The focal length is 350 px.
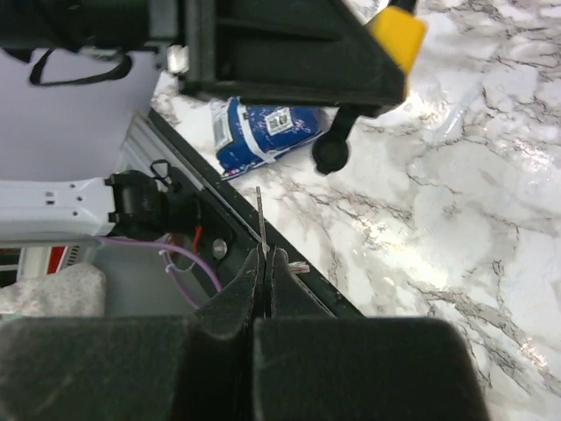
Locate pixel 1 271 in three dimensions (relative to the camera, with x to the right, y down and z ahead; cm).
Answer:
(-161.9, 34.0, 195.6)

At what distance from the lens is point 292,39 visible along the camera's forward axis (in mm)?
134

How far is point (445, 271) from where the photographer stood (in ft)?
1.047

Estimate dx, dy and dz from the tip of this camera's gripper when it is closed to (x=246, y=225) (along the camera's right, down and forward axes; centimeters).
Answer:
(-4.5, 0.0, 34.2)

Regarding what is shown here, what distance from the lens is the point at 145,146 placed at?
2.208 ft

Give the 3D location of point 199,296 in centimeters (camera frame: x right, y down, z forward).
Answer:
(-13.2, 13.2, 54.2)

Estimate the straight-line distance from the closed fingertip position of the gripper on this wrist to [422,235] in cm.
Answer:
23.3

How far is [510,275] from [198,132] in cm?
47.0

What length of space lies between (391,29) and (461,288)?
0.250 m

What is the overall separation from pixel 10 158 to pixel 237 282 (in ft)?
2.270

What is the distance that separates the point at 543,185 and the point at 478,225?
58 mm

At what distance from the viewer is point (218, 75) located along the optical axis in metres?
0.125

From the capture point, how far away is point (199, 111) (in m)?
0.566

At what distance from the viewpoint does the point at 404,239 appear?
0.345 m

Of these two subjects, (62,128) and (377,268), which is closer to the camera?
(377,268)

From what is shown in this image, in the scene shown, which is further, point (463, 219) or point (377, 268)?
point (377, 268)

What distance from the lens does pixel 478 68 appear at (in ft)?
1.010

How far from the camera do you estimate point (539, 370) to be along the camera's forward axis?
272mm

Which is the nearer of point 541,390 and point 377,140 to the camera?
point 541,390

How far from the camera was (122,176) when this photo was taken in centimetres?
43.8

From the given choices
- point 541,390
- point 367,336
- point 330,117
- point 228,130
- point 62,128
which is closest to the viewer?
point 367,336

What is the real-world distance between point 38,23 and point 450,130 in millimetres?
316

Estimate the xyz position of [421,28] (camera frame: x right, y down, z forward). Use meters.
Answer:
(0.059, -0.079, 0.146)

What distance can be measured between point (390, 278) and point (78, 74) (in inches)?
23.87

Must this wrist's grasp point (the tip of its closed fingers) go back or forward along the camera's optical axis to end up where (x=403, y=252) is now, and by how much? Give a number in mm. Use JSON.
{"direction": "forward", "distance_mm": 196}

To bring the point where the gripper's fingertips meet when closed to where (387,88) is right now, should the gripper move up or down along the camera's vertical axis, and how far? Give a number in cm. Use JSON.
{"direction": "up", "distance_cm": 7.1}

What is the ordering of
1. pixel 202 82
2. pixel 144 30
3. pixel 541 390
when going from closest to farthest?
pixel 202 82
pixel 144 30
pixel 541 390
